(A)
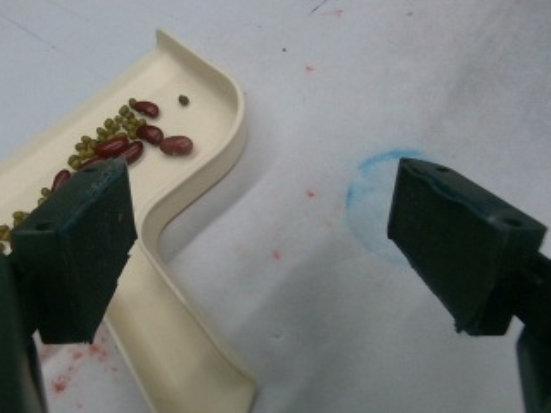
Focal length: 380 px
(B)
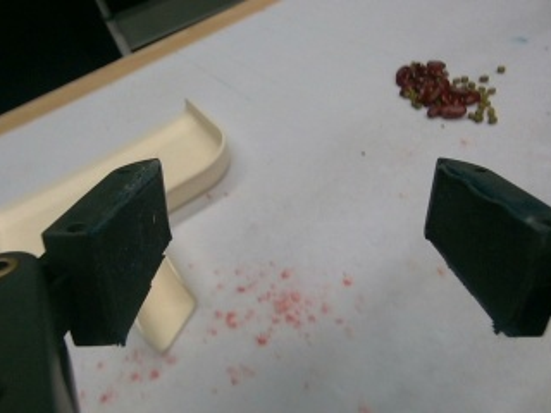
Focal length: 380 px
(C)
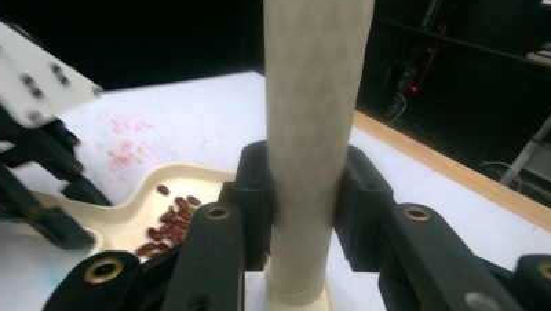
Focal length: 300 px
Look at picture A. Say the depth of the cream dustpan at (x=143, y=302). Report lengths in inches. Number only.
5.5
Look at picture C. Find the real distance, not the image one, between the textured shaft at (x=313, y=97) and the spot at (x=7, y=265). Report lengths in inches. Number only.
10.3
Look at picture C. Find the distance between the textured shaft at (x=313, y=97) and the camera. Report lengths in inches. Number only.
2.8
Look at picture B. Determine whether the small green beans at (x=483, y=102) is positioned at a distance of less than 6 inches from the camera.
No
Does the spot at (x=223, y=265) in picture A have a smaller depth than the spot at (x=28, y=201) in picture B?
Yes
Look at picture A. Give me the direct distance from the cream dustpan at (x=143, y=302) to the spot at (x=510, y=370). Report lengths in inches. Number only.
4.9
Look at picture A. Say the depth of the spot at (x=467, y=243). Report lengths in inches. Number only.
3.1
